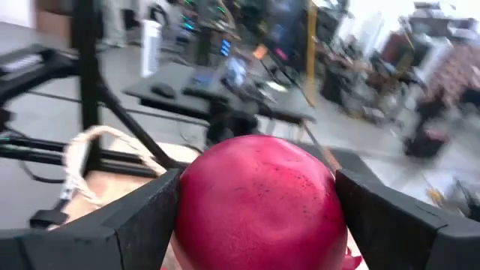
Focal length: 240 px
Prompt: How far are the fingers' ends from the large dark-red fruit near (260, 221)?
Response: Around 28 millimeters to the large dark-red fruit near (260, 221).

